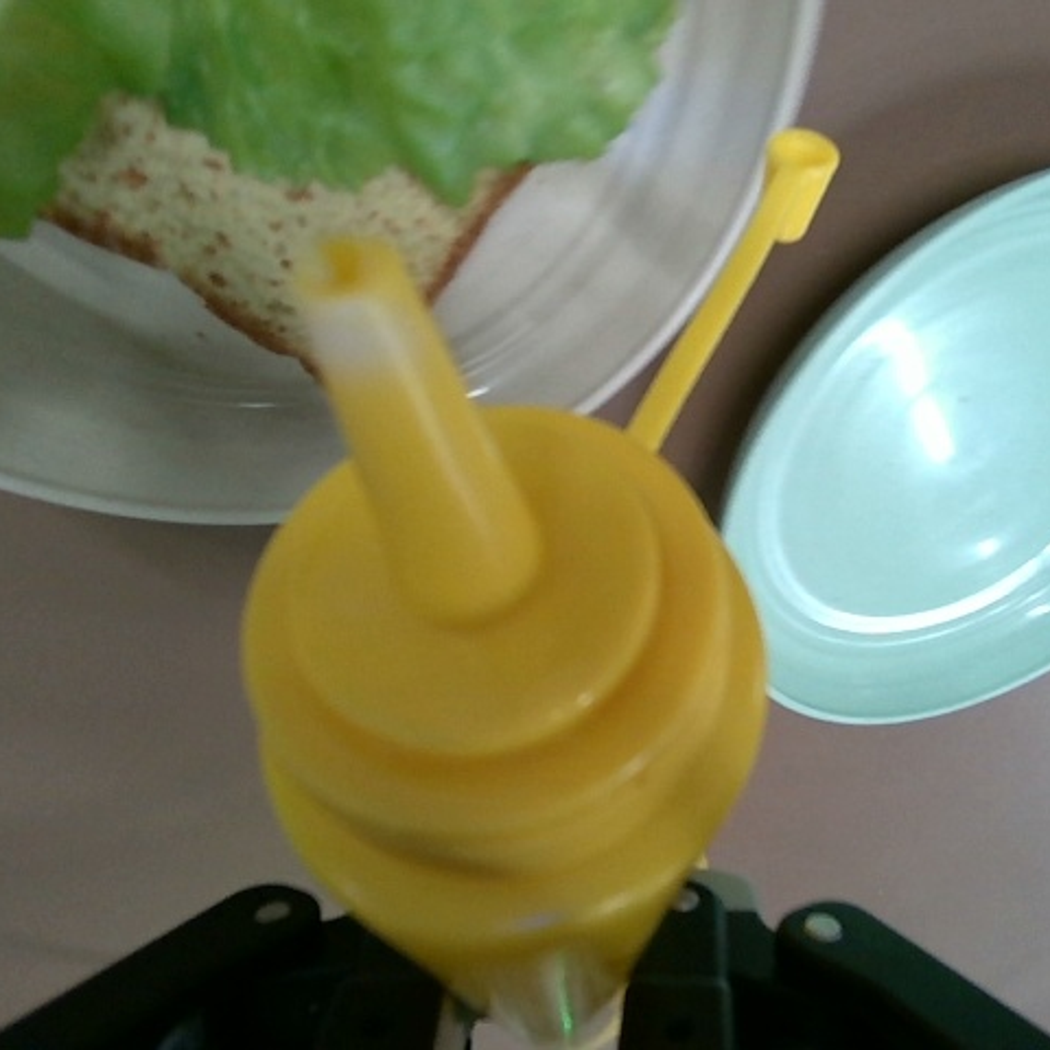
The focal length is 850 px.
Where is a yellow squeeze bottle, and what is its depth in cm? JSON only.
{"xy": [504, 661], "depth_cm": 9.5}
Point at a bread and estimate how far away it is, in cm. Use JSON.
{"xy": [149, 191], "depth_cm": 14.2}
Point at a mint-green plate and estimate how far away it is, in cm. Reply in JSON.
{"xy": [1040, 405], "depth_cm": 26.6}
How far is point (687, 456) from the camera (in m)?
0.239
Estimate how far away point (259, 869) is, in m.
0.292
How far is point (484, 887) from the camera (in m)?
0.092
